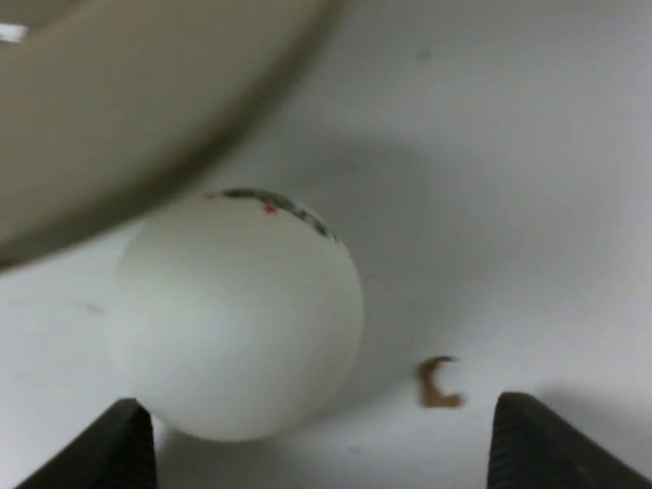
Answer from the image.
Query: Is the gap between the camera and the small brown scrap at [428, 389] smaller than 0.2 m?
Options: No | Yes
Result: Yes
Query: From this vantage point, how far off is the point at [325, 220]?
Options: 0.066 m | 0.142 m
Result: 0.142 m
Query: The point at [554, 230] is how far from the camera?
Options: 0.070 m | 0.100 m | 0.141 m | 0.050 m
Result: 0.141 m
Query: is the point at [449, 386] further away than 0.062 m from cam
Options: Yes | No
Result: Yes
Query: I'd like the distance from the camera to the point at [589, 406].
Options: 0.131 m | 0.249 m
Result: 0.131 m
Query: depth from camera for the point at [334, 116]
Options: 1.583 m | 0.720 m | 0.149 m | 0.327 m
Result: 0.149 m
